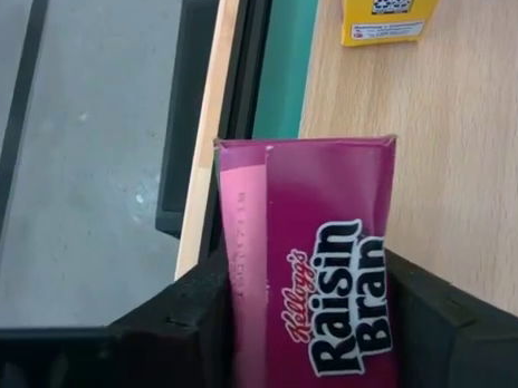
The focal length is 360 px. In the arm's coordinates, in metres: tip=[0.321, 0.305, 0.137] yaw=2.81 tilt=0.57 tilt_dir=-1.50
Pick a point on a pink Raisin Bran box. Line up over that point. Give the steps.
Pink Raisin Bran box: at (305, 187)
Going straight down, the gripper lands at: (301, 253)
Gap right in the image ≈ 0.007 m
Gap up in the image ≈ 0.013 m
Image right, in the arm's axes = (cos(yaw), sin(yaw)) = (cos(2.81), sin(2.81)) = (-0.946, 0.326)
Image up, in the arm's axes = (-sin(yaw), cos(yaw)) = (-0.326, -0.946)
Move = gap right * image right + gap up * image up = 0.007 * (-0.946, 0.326) + 0.013 * (-0.326, -0.946) = (-0.011, -0.010) m
Target = tip + move = (0.321, 0.305) + (-0.011, -0.010) = (0.310, 0.295) m
Length of the move = sqrt((-0.011)^2 + (-0.010)^2) = 0.015 m
Already lined up (within 0.02 m)? 0.015 < 0.02, so yes
